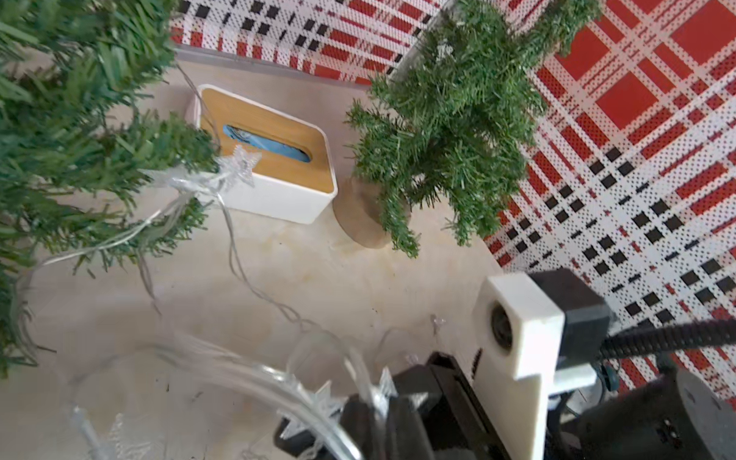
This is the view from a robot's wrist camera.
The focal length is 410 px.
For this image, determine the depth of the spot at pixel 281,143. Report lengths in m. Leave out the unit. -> 0.519
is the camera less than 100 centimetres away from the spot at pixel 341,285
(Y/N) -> Y
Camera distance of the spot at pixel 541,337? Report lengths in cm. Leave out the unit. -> 16.1
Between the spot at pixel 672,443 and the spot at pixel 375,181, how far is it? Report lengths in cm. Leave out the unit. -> 40.7
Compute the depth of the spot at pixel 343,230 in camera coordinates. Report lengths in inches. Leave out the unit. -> 23.1
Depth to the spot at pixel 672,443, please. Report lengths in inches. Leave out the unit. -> 7.5
